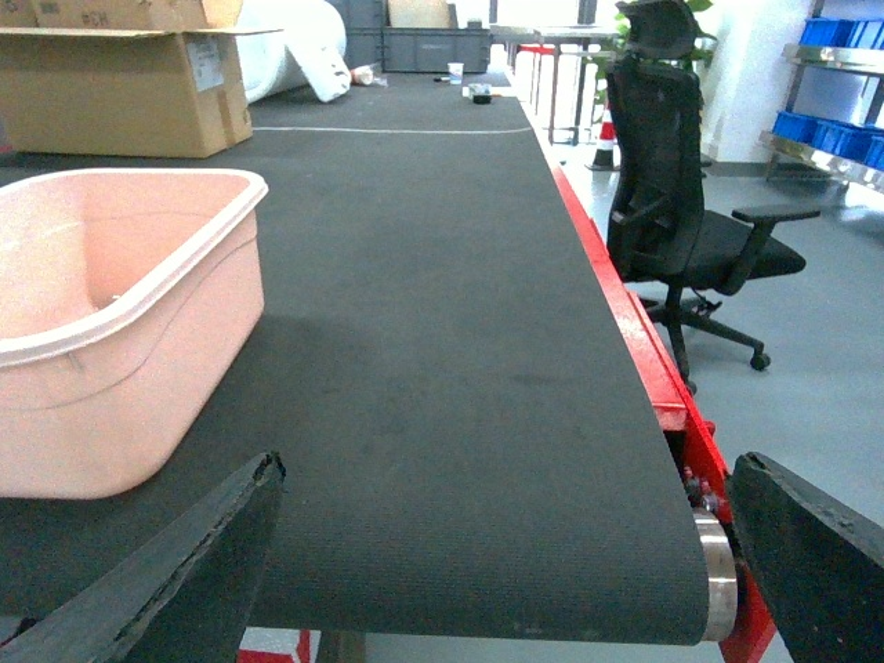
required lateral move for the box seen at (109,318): left
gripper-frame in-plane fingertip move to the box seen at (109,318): left 19.5 cm, down 6.5 cm
